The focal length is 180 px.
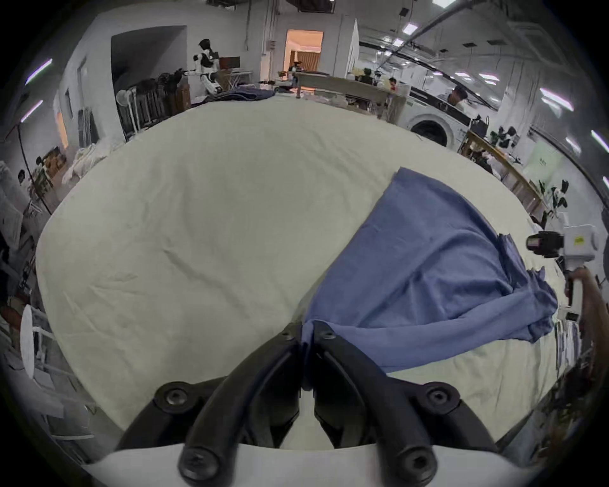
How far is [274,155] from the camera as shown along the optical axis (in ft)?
0.925

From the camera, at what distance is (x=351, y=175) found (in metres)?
0.278

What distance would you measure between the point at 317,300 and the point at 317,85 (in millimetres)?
1638

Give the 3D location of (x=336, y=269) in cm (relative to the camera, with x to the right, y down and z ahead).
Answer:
(2.9, 2.4, 16.8)

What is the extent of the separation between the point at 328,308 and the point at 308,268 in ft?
0.138

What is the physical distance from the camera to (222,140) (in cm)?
30.5

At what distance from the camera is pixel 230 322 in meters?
0.128

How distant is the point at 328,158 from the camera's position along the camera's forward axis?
30.3 cm

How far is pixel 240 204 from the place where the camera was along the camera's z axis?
20.2cm

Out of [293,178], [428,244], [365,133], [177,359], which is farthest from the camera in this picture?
[365,133]

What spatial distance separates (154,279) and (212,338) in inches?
3.27

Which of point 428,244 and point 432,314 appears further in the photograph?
point 428,244

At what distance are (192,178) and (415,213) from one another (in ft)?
1.101

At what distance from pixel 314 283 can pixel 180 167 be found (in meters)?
0.281

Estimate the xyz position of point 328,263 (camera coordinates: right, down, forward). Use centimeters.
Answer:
(2.3, 1.9, 17.3)

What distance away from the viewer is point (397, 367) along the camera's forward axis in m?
0.103

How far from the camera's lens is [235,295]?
5.56 inches

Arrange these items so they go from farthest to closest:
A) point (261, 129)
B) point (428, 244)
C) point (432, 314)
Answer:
point (261, 129), point (428, 244), point (432, 314)

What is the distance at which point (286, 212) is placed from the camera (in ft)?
0.672

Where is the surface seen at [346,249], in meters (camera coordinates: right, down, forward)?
(0.043, 0.005, 0.185)

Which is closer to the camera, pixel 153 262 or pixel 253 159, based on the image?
pixel 153 262

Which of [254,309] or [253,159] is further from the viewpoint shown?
[253,159]

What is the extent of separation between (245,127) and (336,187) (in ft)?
0.958
